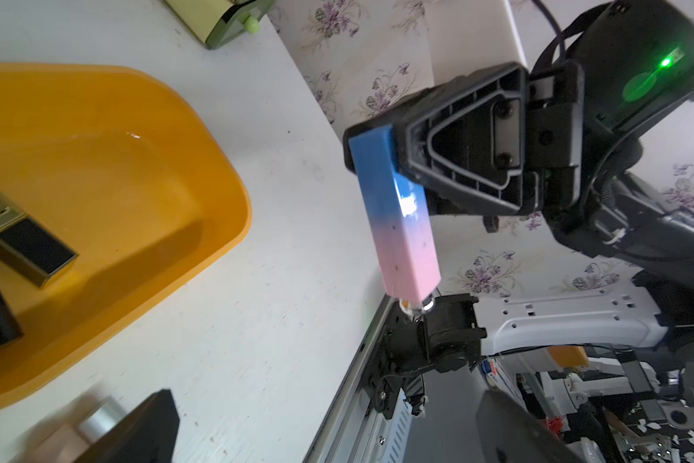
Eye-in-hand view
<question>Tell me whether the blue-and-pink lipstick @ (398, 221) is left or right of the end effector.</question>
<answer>Right</answer>
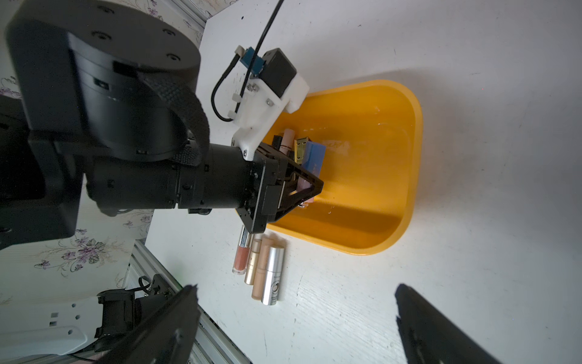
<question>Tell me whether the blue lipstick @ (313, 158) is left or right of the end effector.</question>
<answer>Right</answer>
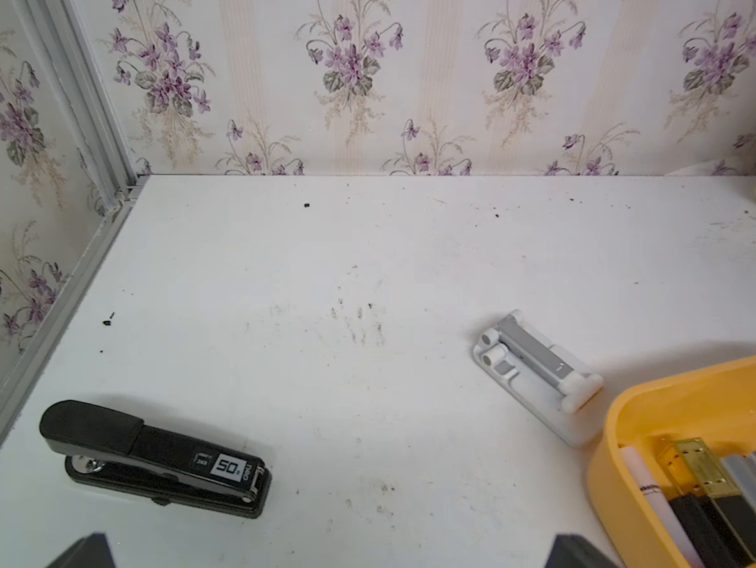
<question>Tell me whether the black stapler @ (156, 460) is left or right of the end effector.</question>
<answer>Left</answer>
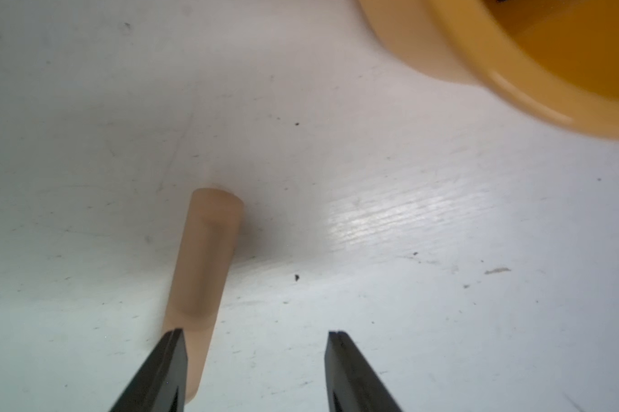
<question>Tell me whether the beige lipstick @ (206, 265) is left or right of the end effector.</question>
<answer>Left</answer>
